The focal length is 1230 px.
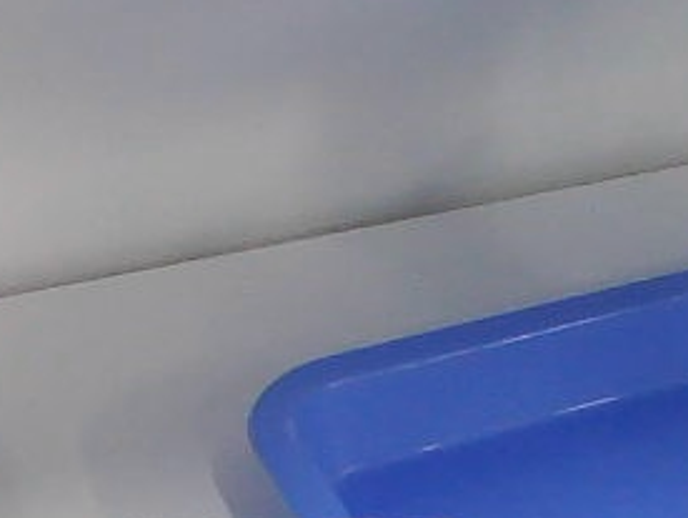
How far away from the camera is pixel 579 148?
572 millimetres

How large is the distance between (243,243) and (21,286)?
95mm

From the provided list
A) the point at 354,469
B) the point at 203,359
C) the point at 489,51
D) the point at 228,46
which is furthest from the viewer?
the point at 489,51

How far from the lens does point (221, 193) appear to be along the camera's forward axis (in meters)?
0.515

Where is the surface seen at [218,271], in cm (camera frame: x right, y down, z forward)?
(-5.2, 0.5, 50.3)

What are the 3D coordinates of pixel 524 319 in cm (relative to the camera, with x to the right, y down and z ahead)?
(5.9, 2.0, 40.5)

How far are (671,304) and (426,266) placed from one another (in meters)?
0.116

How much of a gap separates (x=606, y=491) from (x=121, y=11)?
250mm

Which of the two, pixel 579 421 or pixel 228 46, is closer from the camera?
pixel 579 421

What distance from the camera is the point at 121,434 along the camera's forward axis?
1.337 ft

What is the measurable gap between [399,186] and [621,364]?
6.45 inches

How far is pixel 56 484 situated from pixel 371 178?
0.699 ft

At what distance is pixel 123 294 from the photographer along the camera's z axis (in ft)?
1.609

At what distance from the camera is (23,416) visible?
418 millimetres

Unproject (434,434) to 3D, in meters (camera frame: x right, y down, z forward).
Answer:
(0.028, 0.056, 0.389)

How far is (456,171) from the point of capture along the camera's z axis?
55.3cm

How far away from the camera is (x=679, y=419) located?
402 mm

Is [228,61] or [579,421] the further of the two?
[228,61]

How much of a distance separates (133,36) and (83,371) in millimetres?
131

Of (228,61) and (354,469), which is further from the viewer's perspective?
(228,61)

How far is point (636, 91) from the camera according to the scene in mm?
570

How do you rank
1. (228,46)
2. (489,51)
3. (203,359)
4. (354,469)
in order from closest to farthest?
(354,469), (203,359), (228,46), (489,51)

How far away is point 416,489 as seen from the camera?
1.219 feet
